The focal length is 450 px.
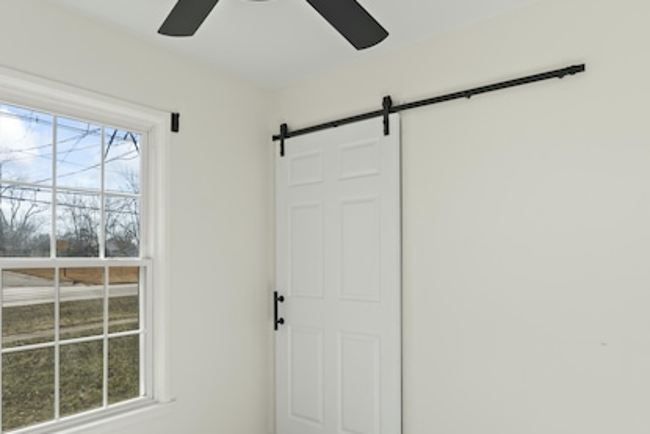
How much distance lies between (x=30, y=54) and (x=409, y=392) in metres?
2.64

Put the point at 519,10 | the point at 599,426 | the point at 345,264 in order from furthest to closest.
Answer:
1. the point at 345,264
2. the point at 519,10
3. the point at 599,426

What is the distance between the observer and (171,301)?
2.67m

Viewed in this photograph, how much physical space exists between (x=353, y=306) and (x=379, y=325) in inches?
8.6

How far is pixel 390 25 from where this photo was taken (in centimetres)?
252

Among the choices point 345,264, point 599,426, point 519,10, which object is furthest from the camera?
point 345,264

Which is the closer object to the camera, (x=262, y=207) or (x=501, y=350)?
(x=501, y=350)

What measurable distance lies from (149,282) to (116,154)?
768 millimetres

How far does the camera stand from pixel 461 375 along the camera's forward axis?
2.41m

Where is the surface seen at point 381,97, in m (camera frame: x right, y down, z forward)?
(0.34, -0.72, 2.85)

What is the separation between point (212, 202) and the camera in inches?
117

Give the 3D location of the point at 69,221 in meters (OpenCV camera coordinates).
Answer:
(-1.35, 0.03, 2.36)

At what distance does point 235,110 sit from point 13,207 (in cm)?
153

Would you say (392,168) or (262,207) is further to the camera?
(262,207)

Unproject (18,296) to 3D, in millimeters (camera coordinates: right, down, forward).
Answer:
(-1484, 389, 2127)

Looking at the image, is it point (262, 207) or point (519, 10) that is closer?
point (519, 10)

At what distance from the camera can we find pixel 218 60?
115 inches

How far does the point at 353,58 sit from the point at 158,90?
1204 mm

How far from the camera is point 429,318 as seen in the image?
2544mm

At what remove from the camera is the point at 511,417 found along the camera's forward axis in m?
2.24

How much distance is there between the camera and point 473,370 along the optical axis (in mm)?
2371

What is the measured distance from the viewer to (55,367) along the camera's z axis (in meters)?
2.24

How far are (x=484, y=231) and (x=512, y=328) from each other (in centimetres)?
51
